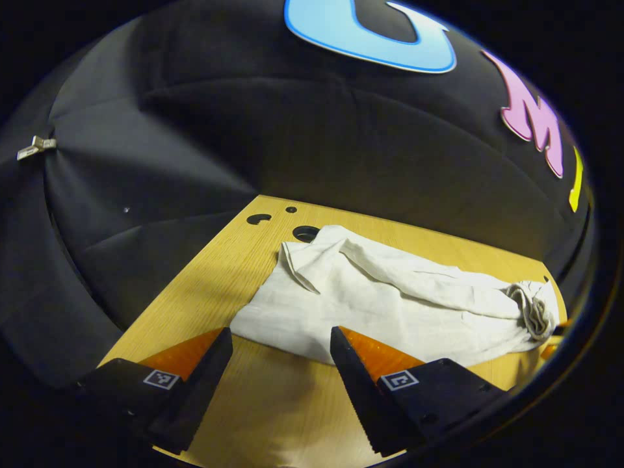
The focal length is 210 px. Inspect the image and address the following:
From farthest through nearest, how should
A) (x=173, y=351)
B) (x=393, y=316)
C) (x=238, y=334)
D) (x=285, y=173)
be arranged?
1. (x=285, y=173)
2. (x=393, y=316)
3. (x=238, y=334)
4. (x=173, y=351)

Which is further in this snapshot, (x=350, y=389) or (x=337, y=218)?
(x=337, y=218)

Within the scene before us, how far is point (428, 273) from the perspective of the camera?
0.923 ft

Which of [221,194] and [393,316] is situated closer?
[393,316]

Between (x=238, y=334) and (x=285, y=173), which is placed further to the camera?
(x=285, y=173)

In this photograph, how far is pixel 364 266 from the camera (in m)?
0.27

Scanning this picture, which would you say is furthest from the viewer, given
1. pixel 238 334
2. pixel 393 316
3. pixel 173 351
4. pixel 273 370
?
pixel 393 316

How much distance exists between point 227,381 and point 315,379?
73mm

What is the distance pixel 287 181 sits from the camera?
1.376 feet

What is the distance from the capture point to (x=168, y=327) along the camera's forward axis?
14.6cm

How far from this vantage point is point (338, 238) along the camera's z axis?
332mm

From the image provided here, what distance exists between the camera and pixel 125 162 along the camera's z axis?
0.27 m

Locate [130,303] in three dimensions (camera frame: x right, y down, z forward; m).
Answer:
(-0.414, 0.186, 0.317)

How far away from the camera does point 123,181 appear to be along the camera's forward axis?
0.29 metres

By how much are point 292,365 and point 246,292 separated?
107mm

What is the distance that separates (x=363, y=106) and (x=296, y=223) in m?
0.27

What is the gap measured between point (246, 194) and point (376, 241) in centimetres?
31.4

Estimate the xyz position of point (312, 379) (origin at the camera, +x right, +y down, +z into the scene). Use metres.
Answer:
(0.006, 0.137, 0.134)

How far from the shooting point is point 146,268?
1.180 feet

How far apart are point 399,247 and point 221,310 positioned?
313mm

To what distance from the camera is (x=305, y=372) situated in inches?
5.51

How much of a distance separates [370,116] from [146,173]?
451 millimetres

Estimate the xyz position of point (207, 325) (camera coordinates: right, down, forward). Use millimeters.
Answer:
(-99, 101, 164)
